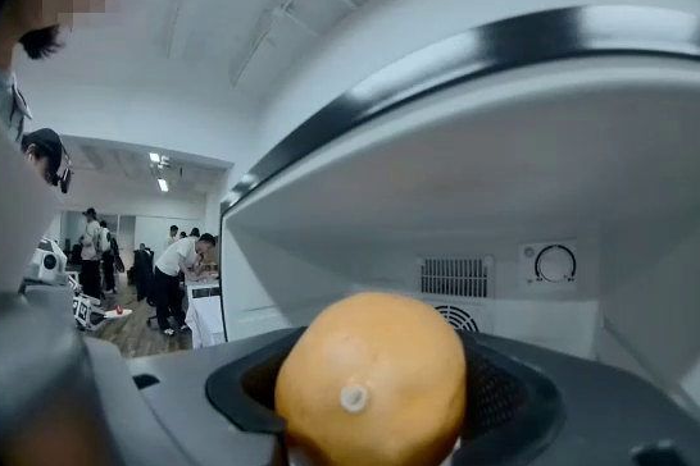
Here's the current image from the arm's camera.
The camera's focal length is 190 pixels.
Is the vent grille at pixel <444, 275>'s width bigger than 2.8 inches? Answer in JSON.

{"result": false}

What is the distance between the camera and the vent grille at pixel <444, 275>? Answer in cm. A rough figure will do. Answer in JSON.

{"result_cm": 25}

